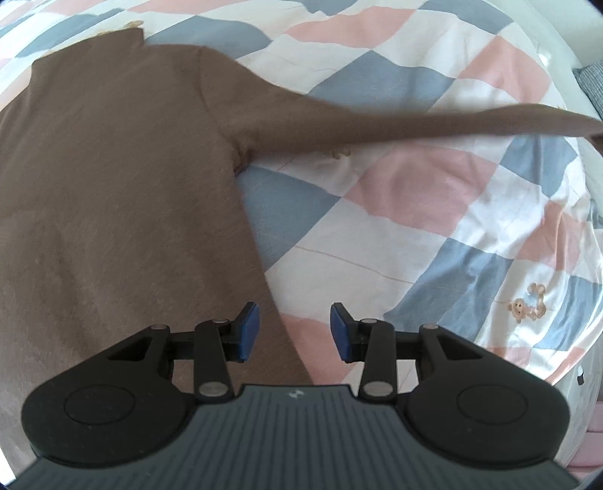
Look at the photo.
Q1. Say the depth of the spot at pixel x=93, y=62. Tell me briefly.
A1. About 23.3 centimeters from the camera.

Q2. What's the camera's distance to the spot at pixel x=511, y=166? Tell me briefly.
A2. Roughly 28.4 centimeters from the viewpoint.

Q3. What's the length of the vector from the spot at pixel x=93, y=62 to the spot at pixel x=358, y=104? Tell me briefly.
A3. Around 35.4 centimeters, point to point.

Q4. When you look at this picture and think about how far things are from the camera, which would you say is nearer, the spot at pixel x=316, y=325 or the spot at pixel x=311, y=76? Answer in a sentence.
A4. That would be the spot at pixel x=316, y=325.

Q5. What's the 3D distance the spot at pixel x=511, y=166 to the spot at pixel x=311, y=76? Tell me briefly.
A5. Approximately 29.0 centimeters.

